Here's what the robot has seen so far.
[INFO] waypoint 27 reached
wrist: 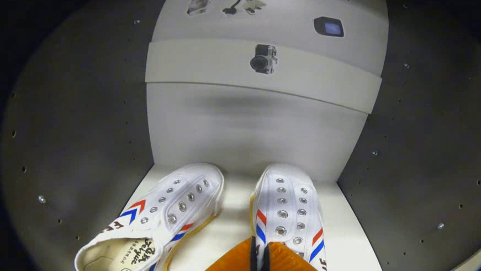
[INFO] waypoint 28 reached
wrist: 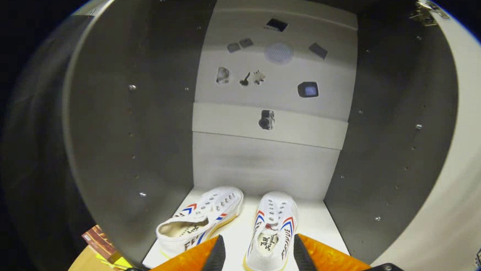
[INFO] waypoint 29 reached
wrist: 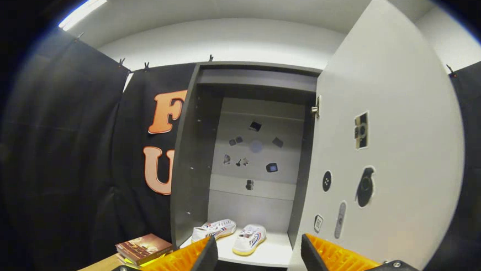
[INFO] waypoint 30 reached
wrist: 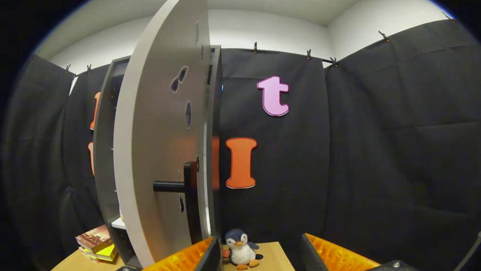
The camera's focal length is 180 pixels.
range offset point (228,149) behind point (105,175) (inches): 23.7
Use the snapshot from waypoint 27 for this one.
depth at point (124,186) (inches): 7.8
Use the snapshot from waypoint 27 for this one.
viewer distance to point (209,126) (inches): 10.0
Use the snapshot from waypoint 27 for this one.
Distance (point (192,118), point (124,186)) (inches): 5.6
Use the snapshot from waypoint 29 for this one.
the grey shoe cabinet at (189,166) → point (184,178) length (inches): 1.7
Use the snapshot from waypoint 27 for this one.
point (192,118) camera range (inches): 9.8
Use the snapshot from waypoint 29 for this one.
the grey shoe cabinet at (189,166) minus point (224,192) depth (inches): -6.6
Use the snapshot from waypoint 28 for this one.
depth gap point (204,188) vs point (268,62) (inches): 3.1
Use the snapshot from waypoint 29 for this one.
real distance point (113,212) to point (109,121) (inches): 27.8
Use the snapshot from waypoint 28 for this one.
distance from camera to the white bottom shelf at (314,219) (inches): 12.6
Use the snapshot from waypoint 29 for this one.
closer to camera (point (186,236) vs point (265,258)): point (265,258)
